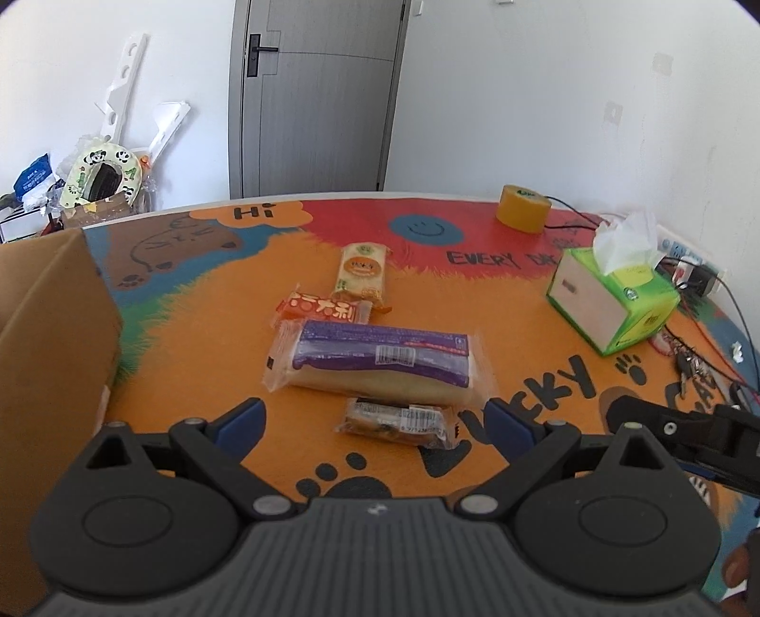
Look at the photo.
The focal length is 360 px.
(1) With pixel x increasing to the right, is the image centre's x minus the green tissue box at (613, 304)'s x-coordinate positive or negative?
Solution: negative
(2) If the gripper is at the image centre, which way, right or left, must it move in the image to reach the green tissue box at (613, 304)?
Solution: right
(3) Comparing closeness to the camera, which of these claims is accurate: the yellow tape roll is nearer or the tan cracker pack is nearer?
Solution: the tan cracker pack is nearer
(4) If this photo were rotated 90 degrees clockwise, would the orange-red packet at (323, 307) be below or above the yellow tape roll?
Solution: above
(5) If the yellow tape roll tows the tan cracker pack behind it, which way is the pair heading in the image, right or left?
Solution: right
